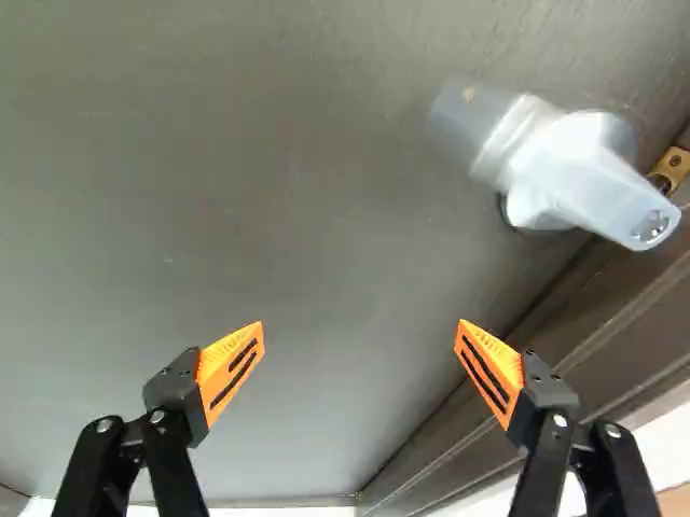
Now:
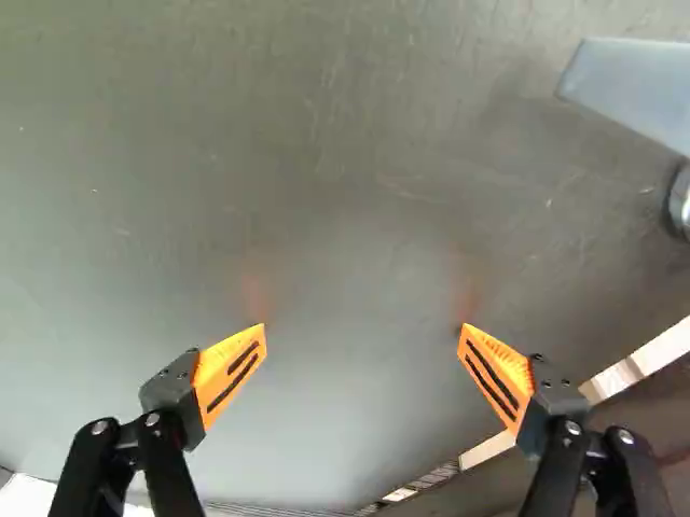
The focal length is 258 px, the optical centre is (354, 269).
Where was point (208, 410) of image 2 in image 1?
moved
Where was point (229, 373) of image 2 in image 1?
moved
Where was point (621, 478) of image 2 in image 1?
on the gripper
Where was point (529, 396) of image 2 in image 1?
moved
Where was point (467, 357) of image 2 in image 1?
moved
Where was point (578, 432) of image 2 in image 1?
on the gripper
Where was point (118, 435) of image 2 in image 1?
on the gripper
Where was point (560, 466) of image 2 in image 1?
on the gripper
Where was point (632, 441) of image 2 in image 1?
on the gripper
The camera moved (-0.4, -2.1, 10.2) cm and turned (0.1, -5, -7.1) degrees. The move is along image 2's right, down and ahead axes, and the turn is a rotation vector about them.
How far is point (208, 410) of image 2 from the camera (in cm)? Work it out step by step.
Same point in image 1: it moved, so can't triangulate
Depth by eye ≈ 12.5 cm
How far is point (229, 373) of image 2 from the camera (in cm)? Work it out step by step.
Same point in image 1: it moved, so can't triangulate
Depth by eye ≈ 14.1 cm
